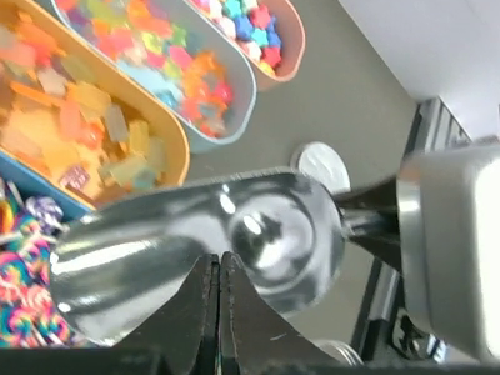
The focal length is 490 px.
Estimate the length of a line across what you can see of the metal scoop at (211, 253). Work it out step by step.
Actual span ≈ 13.3 cm
Edge pixels: (51, 279), (361, 229)
Span in the image = √((361 − 51)² + (279 − 229)²) = 314 px
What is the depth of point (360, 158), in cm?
59.3
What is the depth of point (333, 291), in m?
0.510
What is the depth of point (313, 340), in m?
0.480
